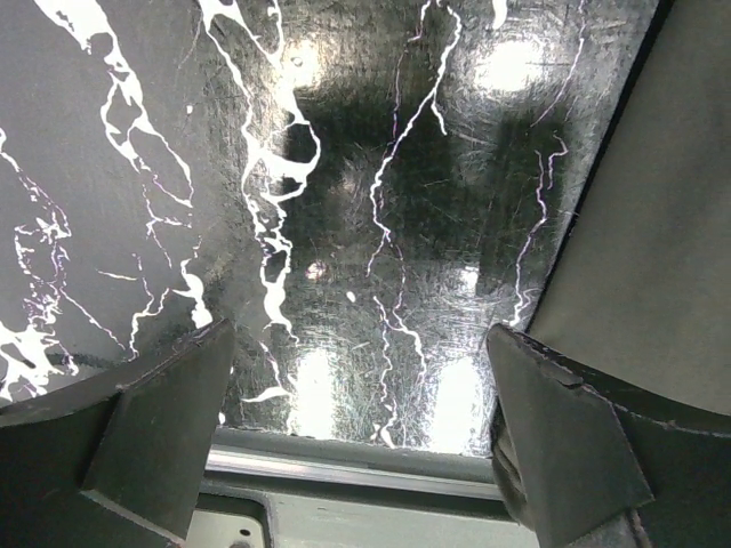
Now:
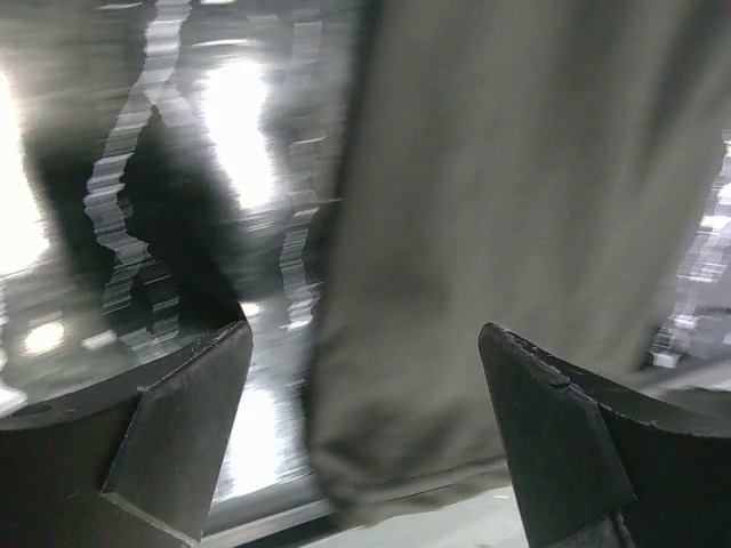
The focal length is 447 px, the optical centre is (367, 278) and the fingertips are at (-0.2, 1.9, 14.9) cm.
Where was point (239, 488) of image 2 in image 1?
[438, 446]
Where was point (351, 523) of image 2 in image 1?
[522, 519]
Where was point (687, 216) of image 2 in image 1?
out of view
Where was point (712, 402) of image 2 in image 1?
out of view
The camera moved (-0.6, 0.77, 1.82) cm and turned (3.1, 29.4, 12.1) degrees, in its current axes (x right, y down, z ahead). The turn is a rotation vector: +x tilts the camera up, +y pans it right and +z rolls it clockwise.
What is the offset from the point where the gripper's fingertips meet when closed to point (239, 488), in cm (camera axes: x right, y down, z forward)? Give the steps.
Match in image 1: (438, 446)
Lens distortion: small
Without the rotation = (438, 446) rotated by (-3.1, -29.4, -12.1) degrees = (242, 486)
Shift in x = 242 - 239 = 3 px, too small to triangulate
Estimated depth: about 17.8 cm
Right of the camera: about -5.2 cm
Down from the camera: about 8.5 cm
Offset = (right, down, depth) - fingertips = (-5.2, 8.5, 17.8) - (-0.2, 1.9, 14.9) = (-5.0, 6.6, 2.9) cm
Between the fingers? no
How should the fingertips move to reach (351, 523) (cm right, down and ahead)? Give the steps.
Match in image 1: (522, 519)
Lens distortion: small, but there's too little parallax to triangulate reliably
Estimated depth: about 21.8 cm
Right of the camera: about -0.8 cm
Down from the camera: about 12.1 cm
Offset = (right, down, depth) - fingertips = (-0.8, 12.1, 21.8) - (-0.2, 1.9, 14.9) = (-0.6, 10.2, 6.9) cm
Between the fingers? no
